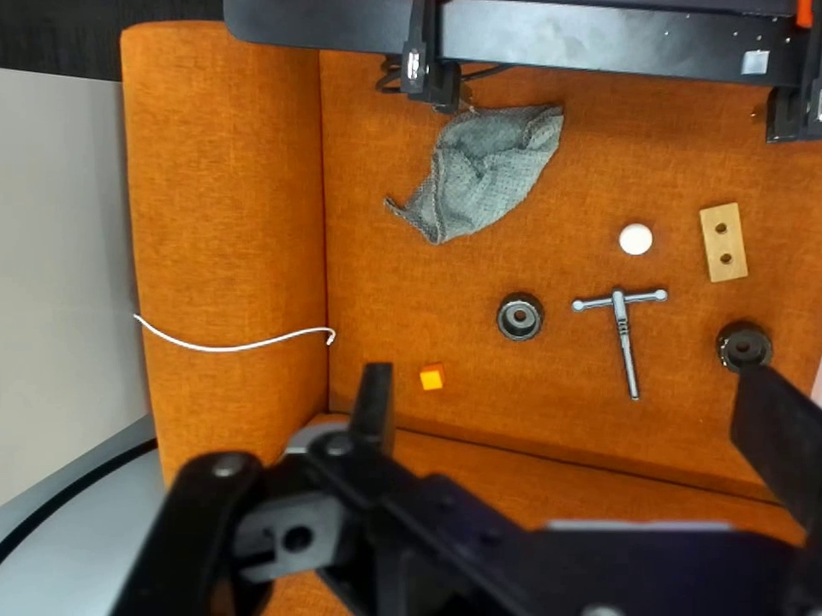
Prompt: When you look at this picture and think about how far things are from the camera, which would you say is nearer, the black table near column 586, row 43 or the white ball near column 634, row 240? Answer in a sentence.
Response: Between the black table near column 586, row 43 and the white ball near column 634, row 240, the one more in the foreground is the black table.

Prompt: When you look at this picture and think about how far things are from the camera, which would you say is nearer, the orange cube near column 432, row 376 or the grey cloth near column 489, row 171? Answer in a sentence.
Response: Between the orange cube near column 432, row 376 and the grey cloth near column 489, row 171, the one more in the foreground is the grey cloth.

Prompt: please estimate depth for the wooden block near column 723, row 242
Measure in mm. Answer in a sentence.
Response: From the viewpoint of this photo, the wooden block near column 723, row 242 is 729 mm away.

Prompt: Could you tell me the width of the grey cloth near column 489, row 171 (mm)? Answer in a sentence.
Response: To fit around the grey cloth near column 489, row 171, the fingers should spread 130 mm.

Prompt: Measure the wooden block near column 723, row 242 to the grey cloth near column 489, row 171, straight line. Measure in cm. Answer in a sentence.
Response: The grey cloth near column 489, row 171 lies at a distance from the wooden block near column 723, row 242 of about 28.5 cm.

